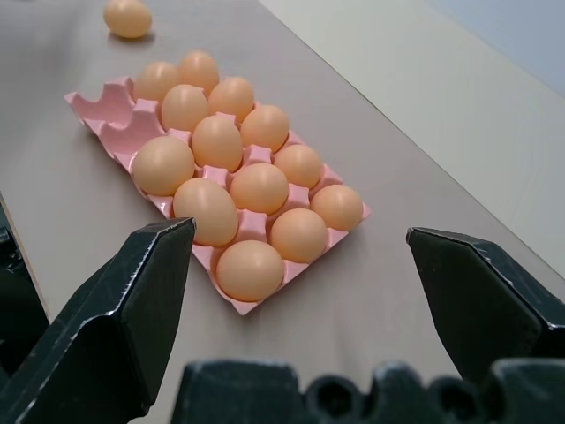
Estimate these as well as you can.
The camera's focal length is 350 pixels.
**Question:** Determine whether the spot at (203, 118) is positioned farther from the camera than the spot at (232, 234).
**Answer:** Yes.

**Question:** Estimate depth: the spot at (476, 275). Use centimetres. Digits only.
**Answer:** 7.1

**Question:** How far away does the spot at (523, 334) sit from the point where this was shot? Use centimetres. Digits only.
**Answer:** 6.0

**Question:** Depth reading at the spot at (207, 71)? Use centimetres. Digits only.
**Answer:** 32.7

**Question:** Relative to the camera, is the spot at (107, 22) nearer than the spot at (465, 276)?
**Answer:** No.

